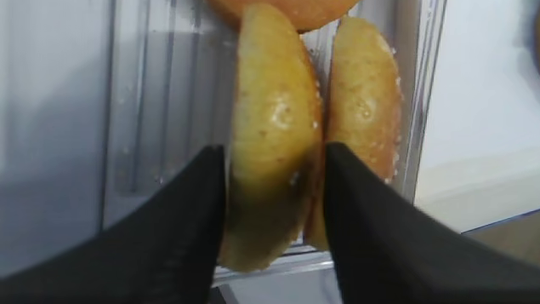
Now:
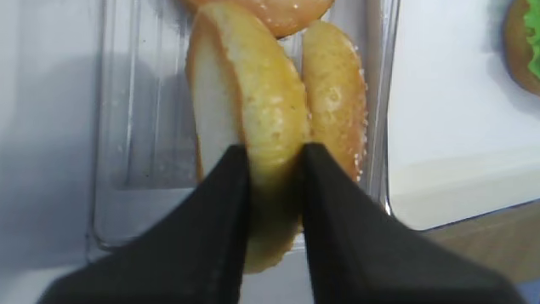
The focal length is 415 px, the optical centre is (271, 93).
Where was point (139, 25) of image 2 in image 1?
[148, 13]
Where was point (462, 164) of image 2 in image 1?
[485, 165]
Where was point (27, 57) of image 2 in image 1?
[21, 48]
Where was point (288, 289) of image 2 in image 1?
[302, 296]
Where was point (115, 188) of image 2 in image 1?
[120, 194]
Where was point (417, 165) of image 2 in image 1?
[440, 166]
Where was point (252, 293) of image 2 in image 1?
[264, 301]
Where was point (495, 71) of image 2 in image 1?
[525, 67]
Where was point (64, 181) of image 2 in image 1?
[64, 187]
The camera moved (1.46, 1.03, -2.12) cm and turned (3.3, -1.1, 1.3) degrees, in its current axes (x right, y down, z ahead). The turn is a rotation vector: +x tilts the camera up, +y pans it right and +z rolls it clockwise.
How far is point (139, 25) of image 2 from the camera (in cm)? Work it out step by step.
In image 1: (148, 13)
Lens distortion: small
Without the rotation = (148, 13) rotated by (-3.3, 1.1, -1.3) degrees = (156, 41)
Disparity in x = 156 - 139 = 17 px
Pixels from centre = 156 - 271 = -115 px
Depth = (focal length · move right - pixels from centre · move ahead) / disparity = (415 · 1.46 - (-115) · (-2.12)) / 17 = (605.9 - 243.8) / 17 = 362.1 / 17 = 21.3 cm
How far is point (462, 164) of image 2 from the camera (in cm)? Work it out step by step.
In image 1: (485, 165)
Lens distortion: small
Without the rotation = (485, 165) rotated by (-3.3, 1.1, -1.3) degrees = (500, 186)
Disparity in x = 500 - 462 = 38 px
Pixels from centre = 500 - 271 = 229 px
Depth = (focal length · move right - pixels from centre · move ahead) / disparity = (415 · 1.46 - 229 · (-2.12)) / 38 = (605.9 - (-485.48)) / 38 = 1091.38 / 38 = 28.7 cm
